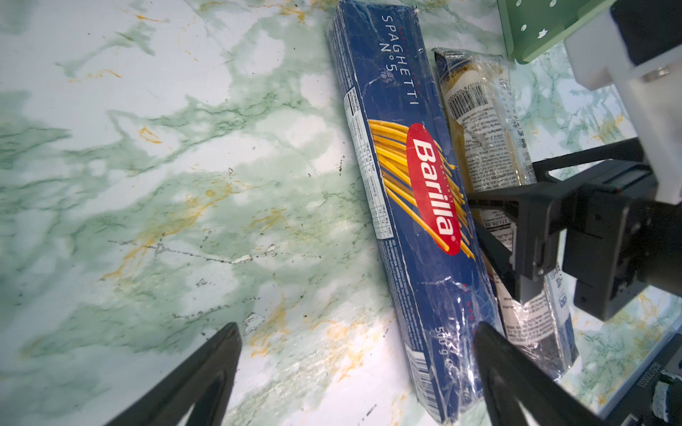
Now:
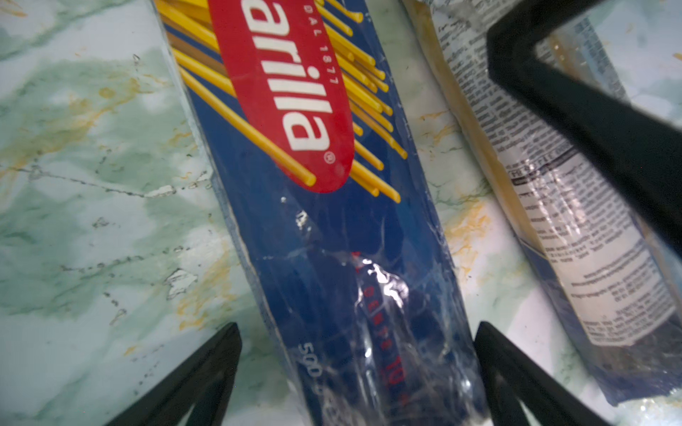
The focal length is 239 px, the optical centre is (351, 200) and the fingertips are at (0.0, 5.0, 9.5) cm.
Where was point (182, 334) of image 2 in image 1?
[252, 361]
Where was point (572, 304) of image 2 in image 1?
[502, 313]
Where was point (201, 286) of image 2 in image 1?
[266, 324]
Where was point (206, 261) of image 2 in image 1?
[270, 307]
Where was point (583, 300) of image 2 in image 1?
[508, 310]
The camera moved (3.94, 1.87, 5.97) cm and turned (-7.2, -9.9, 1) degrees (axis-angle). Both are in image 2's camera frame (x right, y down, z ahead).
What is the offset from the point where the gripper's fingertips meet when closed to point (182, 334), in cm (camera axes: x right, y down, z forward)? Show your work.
Same point in image 1: (252, 361)
Lens distortion: small
Without the rotation = (252, 361) rotated by (7.2, 9.9, -1) degrees = (305, 315)
Parallax in x = 305 - 182 = 123 px
Pixels from centre = 305 - 351 = -46 px
Depth = (focal length × move right - pixels from centre × move ahead) / parallax = (239 × 3.94 - (-46) × 5.97) / 123 = (941.66 - (-274.62)) / 123 = 1216.28 / 123 = 9.9 cm
Right of the camera ≈ -7.0 cm
Down from the camera ≈ 5.2 cm
Offset = (right, down, depth) - fingertips = (-7.0, 5.2, 9.9) - (0.0, 5.0, 9.5) = (-7.0, 0.2, 0.4) cm
Is that point where the fingertips would close? no
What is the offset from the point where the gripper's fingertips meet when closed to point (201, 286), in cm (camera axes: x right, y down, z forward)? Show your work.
Same point in image 1: (266, 324)
Lens distortion: small
Without the rotation = (266, 324) rotated by (7.2, 9.9, -1) degrees = (315, 285)
Parallax in x = 315 - 201 = 114 px
Pixels from centre = 315 - 351 = -36 px
Depth = (focal length × move right - pixels from centre × move ahead) / parallax = (239 × 3.94 - (-36) × 5.97) / 114 = (941.66 - (-214.92)) / 114 = 1156.58 / 114 = 10.1 cm
Right of the camera ≈ -6.3 cm
Down from the camera ≈ 3.4 cm
Offset = (right, down, depth) - fingertips = (-6.3, 3.4, 10.1) - (0.0, 5.0, 9.5) = (-6.3, -1.6, 0.6) cm
Is that point where the fingertips would close? no
